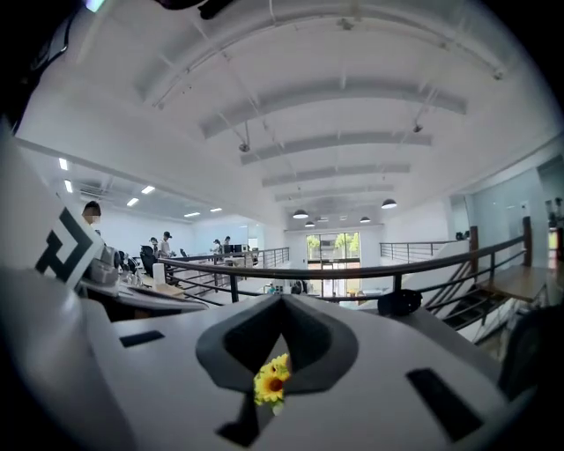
distance from camera to the spot at column 362, row 154?
Options: 5.10 metres | 8.07 metres | 2.03 metres | 3.22 metres
3.22 metres
Compute the depth difference, the spot at column 334, row 181 minus the spot at column 347, row 129.
Options: 2.15 metres | 1.13 metres | 4.06 metres
2.15 metres
How far is the spot at column 241, row 121 from where the picture was taken?
Options: 3.58 metres | 2.17 metres | 1.32 metres
2.17 metres
If I'm looking through this camera, how far away is the spot at column 255, row 123?
Options: 2.31 metres | 6.67 metres | 3.93 metres | 11.33 metres
2.31 metres
So how far away from us is the spot at column 266, row 141 in this picture?
Options: 1.51 metres | 0.41 metres | 0.79 metres | 2.90 metres
2.90 metres
What distance separates the spot at column 353, row 114 from the camera?
Options: 1.06 metres | 2.01 metres
2.01 metres
